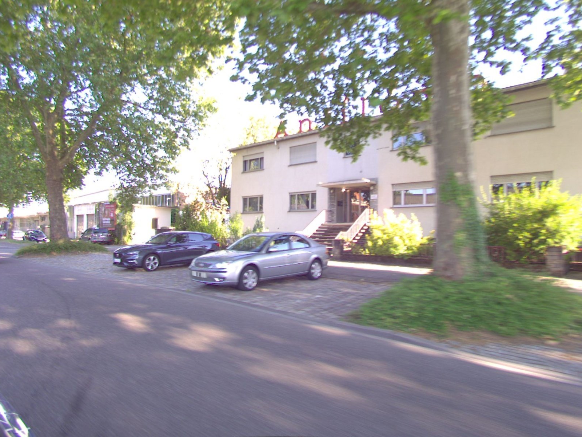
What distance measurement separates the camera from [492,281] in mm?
5747

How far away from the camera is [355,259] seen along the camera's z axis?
649 inches

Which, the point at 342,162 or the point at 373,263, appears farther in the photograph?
the point at 342,162

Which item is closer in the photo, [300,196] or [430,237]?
[430,237]

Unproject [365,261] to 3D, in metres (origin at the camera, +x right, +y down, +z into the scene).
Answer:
(3.16, 1.79, 15.59)

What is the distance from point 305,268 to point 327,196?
530 inches

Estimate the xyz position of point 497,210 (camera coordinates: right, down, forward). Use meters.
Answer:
(9.74, -0.36, 17.42)

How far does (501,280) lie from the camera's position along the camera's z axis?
580cm

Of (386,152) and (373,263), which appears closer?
(373,263)

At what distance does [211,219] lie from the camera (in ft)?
79.6

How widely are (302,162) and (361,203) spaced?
16.7ft

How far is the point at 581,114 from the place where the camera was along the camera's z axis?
15503 mm

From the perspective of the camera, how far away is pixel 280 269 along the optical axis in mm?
9737

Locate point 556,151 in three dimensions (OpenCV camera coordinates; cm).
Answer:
(1145, -281, 1598)

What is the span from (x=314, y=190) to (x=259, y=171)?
5530mm

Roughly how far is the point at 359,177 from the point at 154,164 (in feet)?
48.3

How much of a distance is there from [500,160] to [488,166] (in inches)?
21.7

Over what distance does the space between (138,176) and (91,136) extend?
15.1 ft

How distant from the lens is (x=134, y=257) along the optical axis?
12596mm

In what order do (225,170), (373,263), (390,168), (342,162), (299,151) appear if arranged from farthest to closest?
(225,170), (299,151), (342,162), (390,168), (373,263)

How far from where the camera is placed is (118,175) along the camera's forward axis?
2731 centimetres

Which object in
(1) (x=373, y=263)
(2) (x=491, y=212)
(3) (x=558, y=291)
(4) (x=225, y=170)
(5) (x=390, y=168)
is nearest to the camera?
(3) (x=558, y=291)

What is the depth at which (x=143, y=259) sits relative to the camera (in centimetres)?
1276
